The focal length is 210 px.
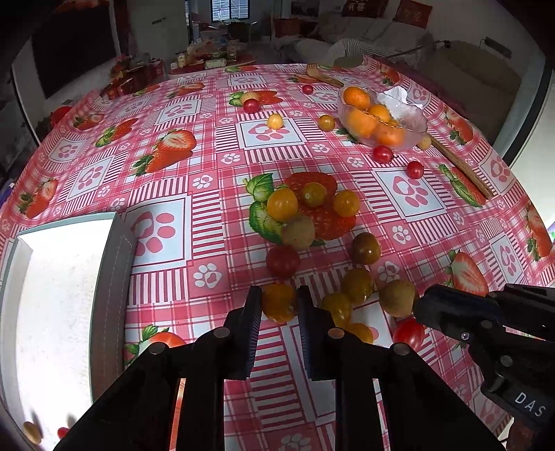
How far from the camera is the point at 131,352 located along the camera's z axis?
0.336 feet

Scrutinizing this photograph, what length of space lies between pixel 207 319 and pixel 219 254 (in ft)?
0.151

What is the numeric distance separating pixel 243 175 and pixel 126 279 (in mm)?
134

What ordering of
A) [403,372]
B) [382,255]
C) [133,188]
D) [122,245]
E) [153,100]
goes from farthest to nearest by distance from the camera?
[153,100] → [133,188] → [382,255] → [122,245] → [403,372]

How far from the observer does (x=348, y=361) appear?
6.1 centimetres

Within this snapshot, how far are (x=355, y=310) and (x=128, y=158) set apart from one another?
0.296 meters

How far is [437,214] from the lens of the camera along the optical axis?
176 millimetres

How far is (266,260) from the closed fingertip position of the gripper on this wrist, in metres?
0.022

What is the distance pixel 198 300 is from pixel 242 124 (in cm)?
21.8

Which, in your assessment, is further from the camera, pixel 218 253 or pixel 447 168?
pixel 447 168

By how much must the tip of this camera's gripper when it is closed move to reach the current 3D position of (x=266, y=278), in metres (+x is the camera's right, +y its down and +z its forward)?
(-0.008, -0.008, 0.008)

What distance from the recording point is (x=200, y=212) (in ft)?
0.544

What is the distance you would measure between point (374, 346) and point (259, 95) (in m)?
0.371

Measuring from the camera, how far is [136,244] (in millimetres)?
145

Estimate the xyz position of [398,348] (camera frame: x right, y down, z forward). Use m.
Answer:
(0.044, 0.042, 0.063)

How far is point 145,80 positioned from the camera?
206.9cm

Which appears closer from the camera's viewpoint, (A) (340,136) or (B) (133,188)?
(B) (133,188)

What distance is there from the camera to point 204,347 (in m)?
0.068

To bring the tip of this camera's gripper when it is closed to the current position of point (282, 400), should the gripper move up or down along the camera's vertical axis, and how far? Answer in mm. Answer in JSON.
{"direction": "down", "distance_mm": 59}

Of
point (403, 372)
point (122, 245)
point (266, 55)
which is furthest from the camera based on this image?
point (266, 55)

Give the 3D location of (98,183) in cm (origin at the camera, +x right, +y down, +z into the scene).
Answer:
(-22.3, -6.6, 18.7)

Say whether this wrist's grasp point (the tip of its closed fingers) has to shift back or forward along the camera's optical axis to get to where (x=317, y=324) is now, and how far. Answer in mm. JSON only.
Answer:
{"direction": "back", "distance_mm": 45}

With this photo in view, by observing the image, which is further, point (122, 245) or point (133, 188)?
point (133, 188)

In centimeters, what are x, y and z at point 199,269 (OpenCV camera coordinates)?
(-5.5, 2.2, 13.9)

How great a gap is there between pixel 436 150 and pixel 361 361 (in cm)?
34.1

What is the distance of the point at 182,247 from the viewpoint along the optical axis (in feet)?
0.484

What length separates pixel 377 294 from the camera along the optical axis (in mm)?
134
